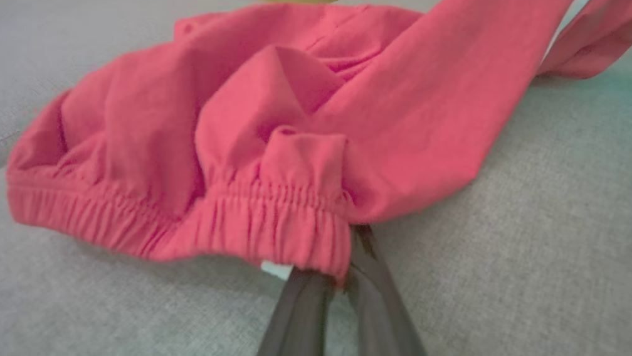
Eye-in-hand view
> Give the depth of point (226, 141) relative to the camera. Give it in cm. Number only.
9.9
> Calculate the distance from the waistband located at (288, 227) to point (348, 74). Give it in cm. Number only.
8.8
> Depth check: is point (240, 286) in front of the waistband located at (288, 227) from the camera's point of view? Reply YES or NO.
NO.
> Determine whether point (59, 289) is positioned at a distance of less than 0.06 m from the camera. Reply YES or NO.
NO.
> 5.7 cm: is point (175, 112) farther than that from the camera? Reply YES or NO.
YES.
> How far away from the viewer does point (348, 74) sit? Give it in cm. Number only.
14.3
